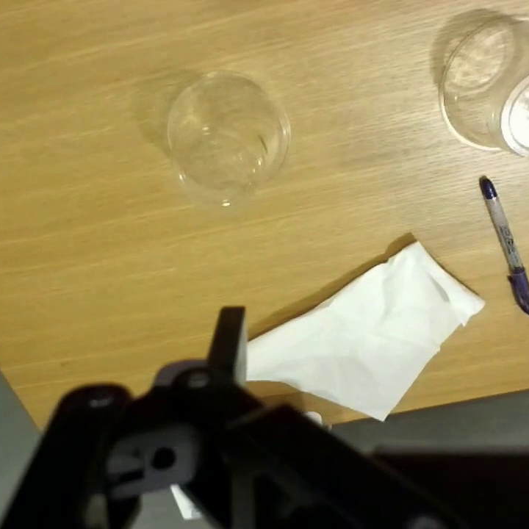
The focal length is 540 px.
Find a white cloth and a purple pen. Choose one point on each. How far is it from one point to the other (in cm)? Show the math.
White cloth: pixel (351, 351), depth: about 49.6 cm
Purple pen: pixel (517, 278), depth: about 46.5 cm
Difference in the image plane: about 15.5 cm
Depth difference = 49.6 - 46.5 = 3.1 cm
Straight-line distance = sqrt(difference in the image plane^2 + depth difference^2) = sqrt(15.5^2 + 3.1^2) = 15.8 cm
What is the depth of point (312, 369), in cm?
50.2
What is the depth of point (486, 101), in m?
0.374
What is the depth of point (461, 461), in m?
0.093
